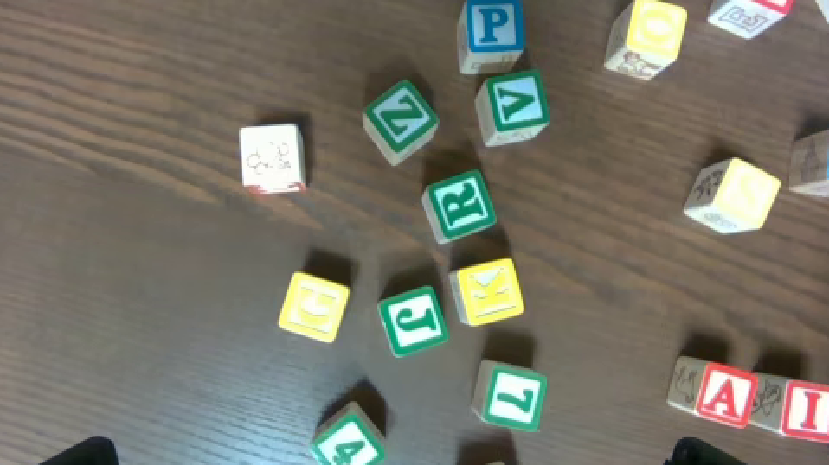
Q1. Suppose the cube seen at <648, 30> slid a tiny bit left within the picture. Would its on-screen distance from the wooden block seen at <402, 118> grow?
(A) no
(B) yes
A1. A

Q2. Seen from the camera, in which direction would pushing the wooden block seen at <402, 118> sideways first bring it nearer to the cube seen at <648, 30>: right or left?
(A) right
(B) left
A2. A

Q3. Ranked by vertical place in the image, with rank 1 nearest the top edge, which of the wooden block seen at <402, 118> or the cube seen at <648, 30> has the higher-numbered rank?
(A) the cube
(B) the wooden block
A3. B

